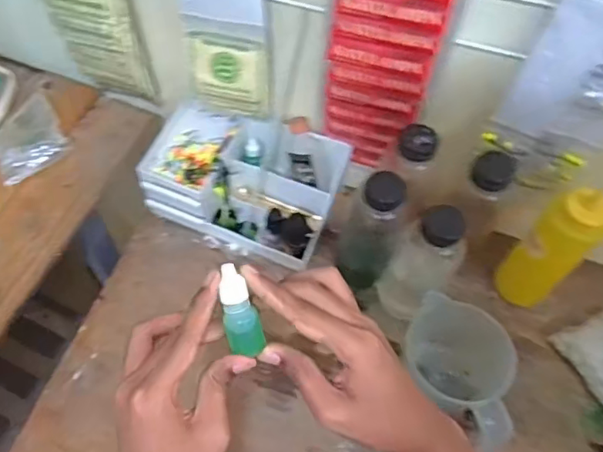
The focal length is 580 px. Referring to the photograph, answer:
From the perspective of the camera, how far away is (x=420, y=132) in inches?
24.94

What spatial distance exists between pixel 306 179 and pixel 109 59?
286 mm

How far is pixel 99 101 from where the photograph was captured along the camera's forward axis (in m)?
0.769

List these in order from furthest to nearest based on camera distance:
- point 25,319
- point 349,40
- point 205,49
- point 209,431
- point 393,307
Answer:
point 25,319, point 393,307, point 205,49, point 349,40, point 209,431

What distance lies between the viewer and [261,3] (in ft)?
1.875

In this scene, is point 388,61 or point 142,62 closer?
point 388,61

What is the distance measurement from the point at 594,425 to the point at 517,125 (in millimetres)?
339

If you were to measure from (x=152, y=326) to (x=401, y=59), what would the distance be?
1.147 ft

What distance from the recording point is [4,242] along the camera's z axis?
2.091 feet

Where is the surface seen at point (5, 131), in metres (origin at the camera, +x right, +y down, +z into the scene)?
(-0.391, -0.126, 0.719)

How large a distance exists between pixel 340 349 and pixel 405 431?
65mm

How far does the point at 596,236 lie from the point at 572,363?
0.556 ft

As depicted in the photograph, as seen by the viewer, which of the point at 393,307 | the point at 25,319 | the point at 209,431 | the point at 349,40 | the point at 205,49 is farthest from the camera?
the point at 25,319

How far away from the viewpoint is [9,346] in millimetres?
1019

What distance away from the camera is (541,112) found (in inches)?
22.68

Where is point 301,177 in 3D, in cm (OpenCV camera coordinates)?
(-0.3, -6.3, 75.0)

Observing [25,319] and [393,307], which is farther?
[25,319]

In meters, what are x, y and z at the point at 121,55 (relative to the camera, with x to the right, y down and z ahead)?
(-0.218, -0.206, 0.672)

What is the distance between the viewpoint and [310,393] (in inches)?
14.74

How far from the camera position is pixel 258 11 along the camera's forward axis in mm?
579

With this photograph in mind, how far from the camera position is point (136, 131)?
758 millimetres

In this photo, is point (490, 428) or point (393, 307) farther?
point (393, 307)

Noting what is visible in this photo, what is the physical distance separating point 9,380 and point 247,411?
1.959 ft
